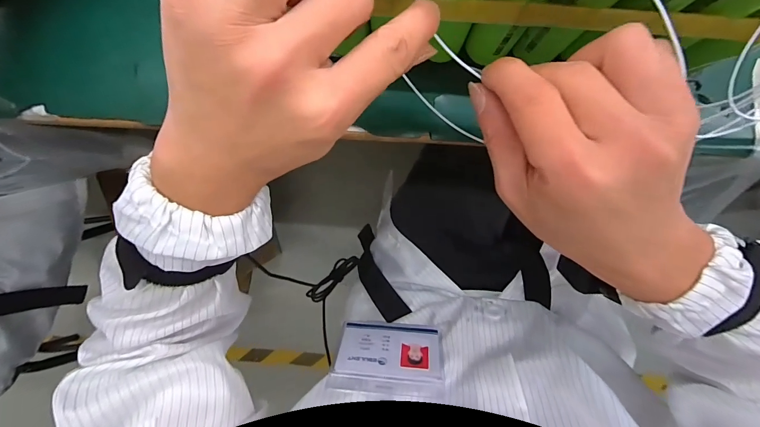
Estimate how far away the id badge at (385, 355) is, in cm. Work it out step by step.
Edge pixels: (329, 374), (444, 385)
Physical size ≈ 10.6 cm
Size in pixels = √((444 − 329)² + (385 − 374)²) = 116 px
Focal length ≈ 350 px
Distance = focal length × physical size / size in pixels = 350 × 10.6 / 116 = 32.0 cm
